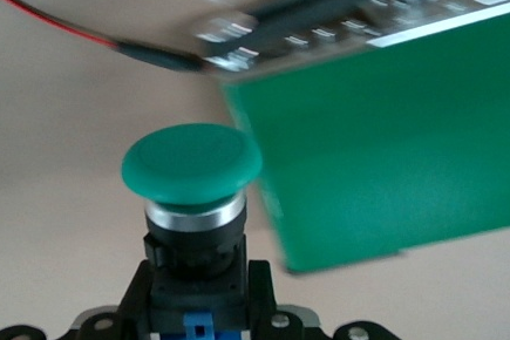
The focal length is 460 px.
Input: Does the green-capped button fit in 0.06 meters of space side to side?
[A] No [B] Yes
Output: [B]
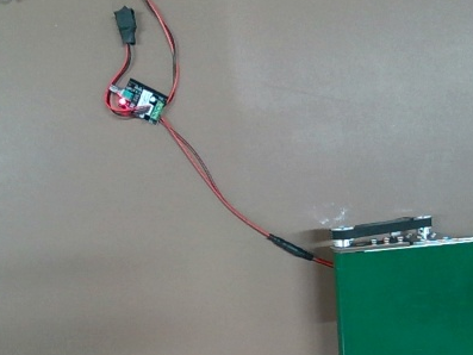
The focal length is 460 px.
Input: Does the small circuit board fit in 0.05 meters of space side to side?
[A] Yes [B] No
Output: [A]
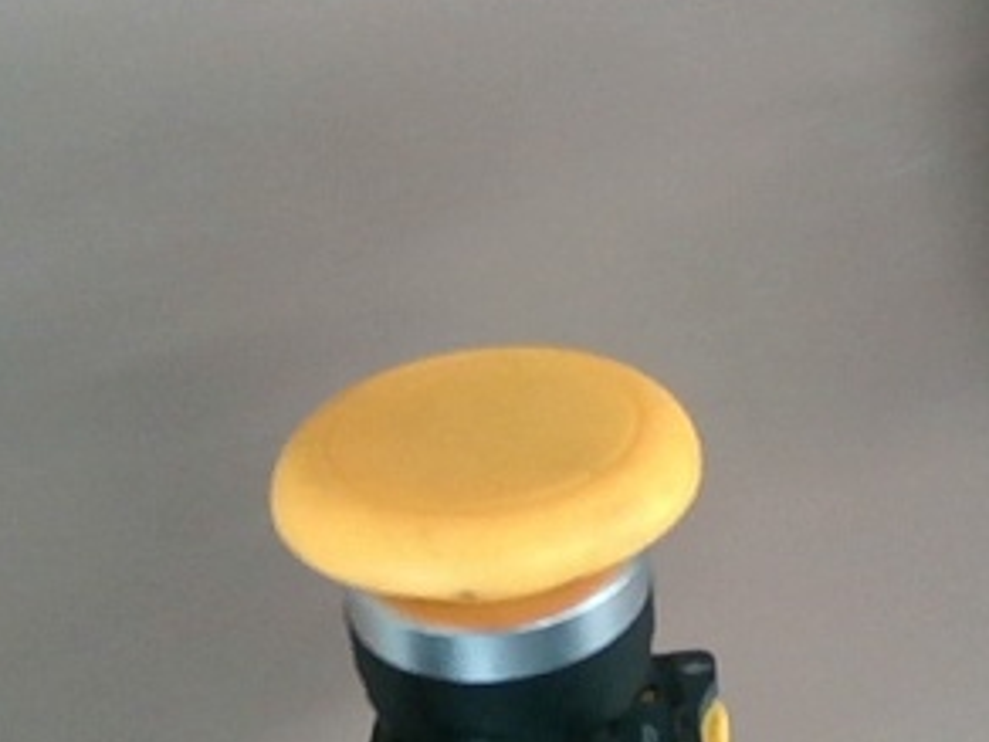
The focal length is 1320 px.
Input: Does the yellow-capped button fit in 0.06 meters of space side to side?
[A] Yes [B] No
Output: [A]
